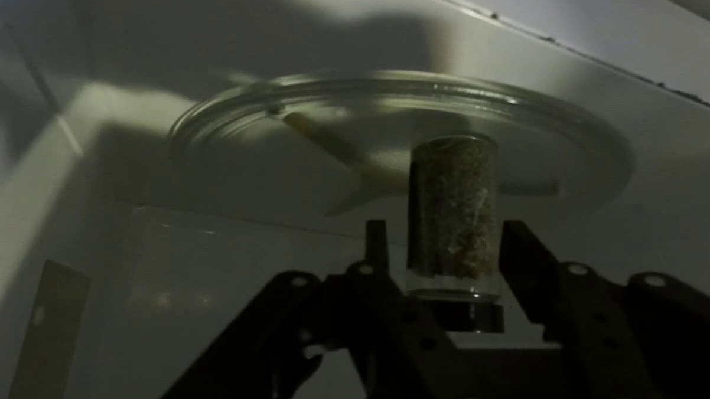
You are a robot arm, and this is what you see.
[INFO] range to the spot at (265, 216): 40.3 centimetres.
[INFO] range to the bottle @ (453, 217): 20.6 centimetres.
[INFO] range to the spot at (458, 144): 21.7 centimetres.
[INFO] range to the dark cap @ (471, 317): 18.9 centimetres.
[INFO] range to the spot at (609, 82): 16.3 centimetres.
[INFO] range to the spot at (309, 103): 19.0 centimetres.
